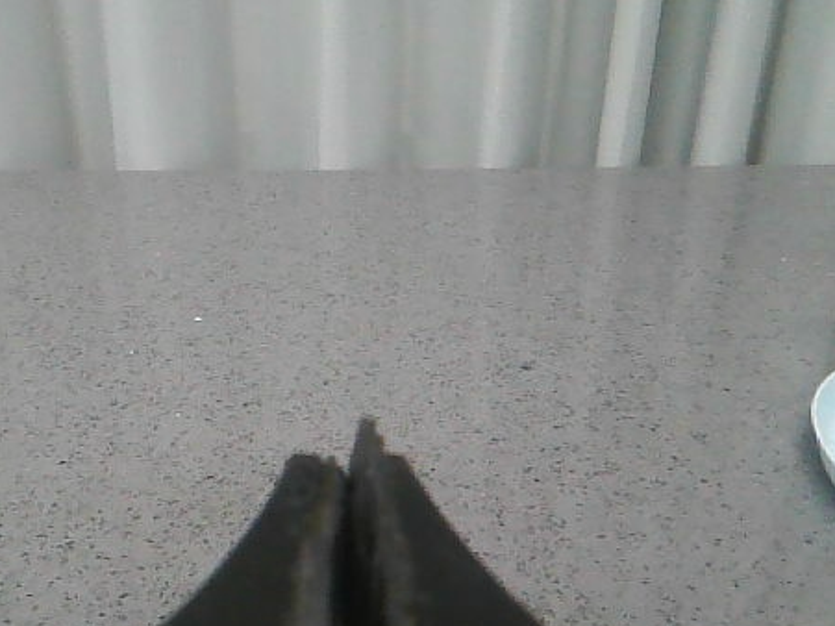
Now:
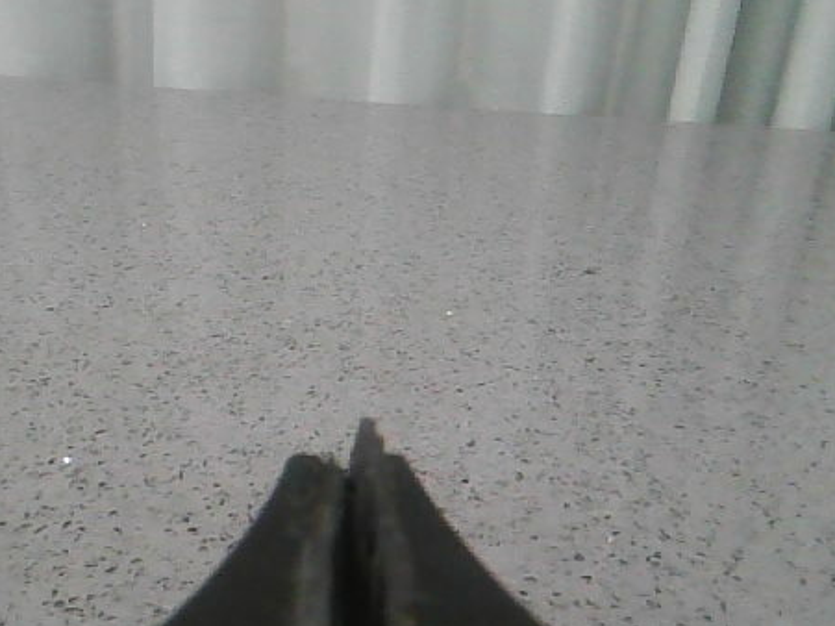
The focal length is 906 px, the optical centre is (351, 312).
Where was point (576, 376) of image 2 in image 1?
[514, 487]
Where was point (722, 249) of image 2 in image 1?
[641, 325]
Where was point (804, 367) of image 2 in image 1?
[705, 456]
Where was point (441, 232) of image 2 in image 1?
[394, 330]
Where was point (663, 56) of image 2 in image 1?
[587, 108]
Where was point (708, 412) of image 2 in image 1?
[623, 514]
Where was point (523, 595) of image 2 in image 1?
out of view
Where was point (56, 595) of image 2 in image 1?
out of view
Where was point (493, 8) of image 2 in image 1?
[428, 75]
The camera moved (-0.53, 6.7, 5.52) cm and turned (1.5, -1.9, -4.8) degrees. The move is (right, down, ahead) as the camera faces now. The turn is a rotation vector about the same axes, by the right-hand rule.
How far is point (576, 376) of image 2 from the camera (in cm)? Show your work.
Same point in image 1: (514, 487)
Lens distortion: small
Corrected for the turn = (514, 487) rotated by (-1.5, 1.9, 4.8) degrees = (530, 527)
Shift in y = 527 - 376 = 151 px
Pixels from centre = 527 - 312 = 215 px
Depth = (focal length * move down - pixels from centre * move ahead) / shift = (906 * 6.7 - 215 * 5.52) / 151 = (6070.2 - 1186.8) / 151 = 4883.4 / 151 = 32.3 cm
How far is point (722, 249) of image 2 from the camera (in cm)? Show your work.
Same point in image 1: (641, 325)
Lens distortion: small
Corrected for the turn = (641, 325) rotated by (-1.5, 1.9, 4.8) degrees = (672, 375)
Shift in y = 375 - 249 = 126 px
Pixels from centre = 375 - 312 = 63 px
Depth = (focal length * move down - pixels from centre * move ahead) / shift = (906 * 6.7 - 63 * 5.52) / 126 = (6070.2 - 347.76) / 126 = 5722.44 / 126 = 45.4 cm
